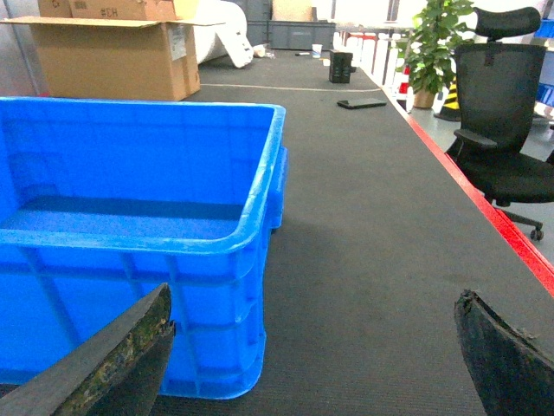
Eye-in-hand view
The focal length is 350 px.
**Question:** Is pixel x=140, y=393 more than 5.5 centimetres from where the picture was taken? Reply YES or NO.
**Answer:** YES.

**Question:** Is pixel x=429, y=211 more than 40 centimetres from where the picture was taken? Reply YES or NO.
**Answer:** YES.

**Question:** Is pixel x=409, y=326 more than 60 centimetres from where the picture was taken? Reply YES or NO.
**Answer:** NO.

